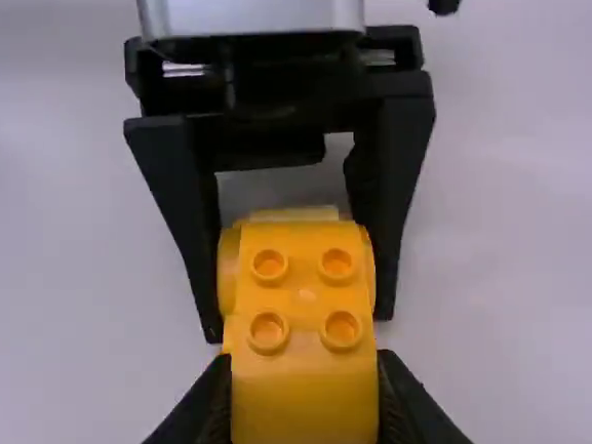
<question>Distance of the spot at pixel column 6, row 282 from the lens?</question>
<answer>About 6.9 inches.</answer>
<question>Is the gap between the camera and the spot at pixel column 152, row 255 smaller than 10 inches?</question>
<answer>Yes.</answer>
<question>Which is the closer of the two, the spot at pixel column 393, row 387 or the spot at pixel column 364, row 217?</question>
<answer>The spot at pixel column 393, row 387.</answer>
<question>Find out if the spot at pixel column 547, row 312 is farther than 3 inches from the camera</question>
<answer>Yes.</answer>
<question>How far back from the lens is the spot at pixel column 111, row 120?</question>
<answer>About 9.3 inches.</answer>
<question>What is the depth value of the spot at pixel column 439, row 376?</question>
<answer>About 5.8 inches.</answer>
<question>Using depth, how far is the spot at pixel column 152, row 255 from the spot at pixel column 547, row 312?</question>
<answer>About 6.7 inches.</answer>
